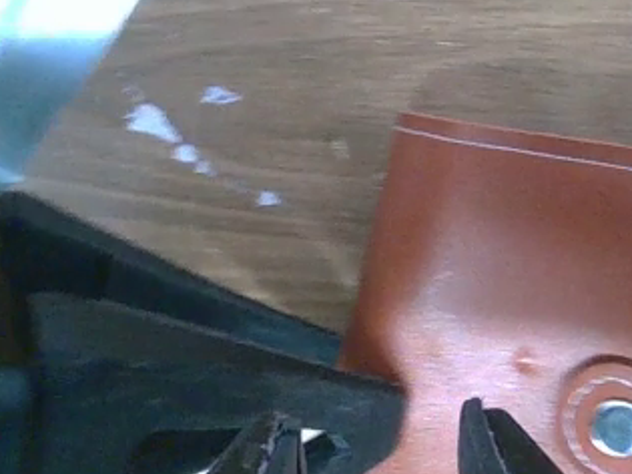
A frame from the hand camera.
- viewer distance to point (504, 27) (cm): 15.9
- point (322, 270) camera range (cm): 17.8
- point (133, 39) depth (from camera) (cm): 19.0
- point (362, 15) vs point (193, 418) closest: point (193, 418)
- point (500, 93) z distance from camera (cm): 16.1
